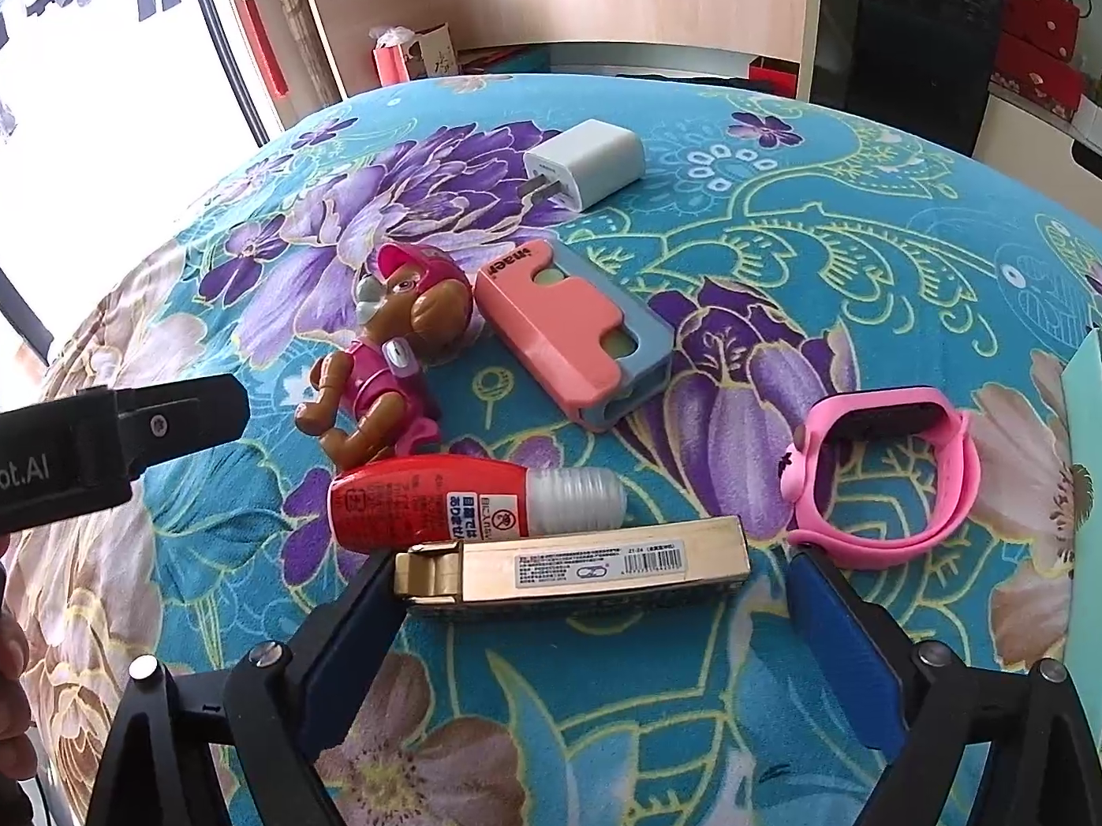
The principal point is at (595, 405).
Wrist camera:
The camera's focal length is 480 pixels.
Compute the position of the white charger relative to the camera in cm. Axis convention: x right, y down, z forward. (-0.4, -11.1, 19.1)
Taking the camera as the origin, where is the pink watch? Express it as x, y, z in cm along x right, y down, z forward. (8.6, 1.7, 12.4)
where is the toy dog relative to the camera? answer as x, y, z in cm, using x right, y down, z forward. (-5.6, -1.9, 12.8)
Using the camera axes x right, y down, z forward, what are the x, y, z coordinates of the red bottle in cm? (-3.7, 2.1, 10.9)
